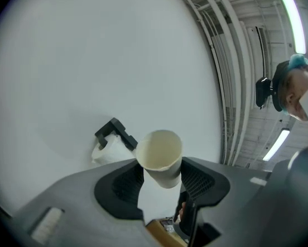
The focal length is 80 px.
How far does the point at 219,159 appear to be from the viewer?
2.274 metres

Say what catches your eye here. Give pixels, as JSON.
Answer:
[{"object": "new roll", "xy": [160, 156]}]

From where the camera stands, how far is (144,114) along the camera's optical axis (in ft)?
1.331

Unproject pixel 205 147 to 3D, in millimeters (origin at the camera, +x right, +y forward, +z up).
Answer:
(718, 1046, -344)

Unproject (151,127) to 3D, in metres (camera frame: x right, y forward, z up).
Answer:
(-0.011, 0.446, -0.019)

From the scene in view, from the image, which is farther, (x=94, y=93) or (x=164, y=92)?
(x=164, y=92)

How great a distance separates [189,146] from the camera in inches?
29.04

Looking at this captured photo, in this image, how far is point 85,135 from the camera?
0.267 m

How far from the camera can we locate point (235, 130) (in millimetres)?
1354

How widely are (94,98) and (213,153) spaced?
6.502 ft

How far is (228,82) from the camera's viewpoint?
99.5 cm

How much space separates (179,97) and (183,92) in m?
0.070

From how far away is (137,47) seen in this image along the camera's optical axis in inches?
12.45

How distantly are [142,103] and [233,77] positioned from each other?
4.904 ft

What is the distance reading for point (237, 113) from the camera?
111.2 cm

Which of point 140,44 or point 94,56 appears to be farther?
point 140,44

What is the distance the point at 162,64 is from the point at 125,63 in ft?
0.742

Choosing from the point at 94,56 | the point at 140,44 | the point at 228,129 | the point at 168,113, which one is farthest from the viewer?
the point at 228,129
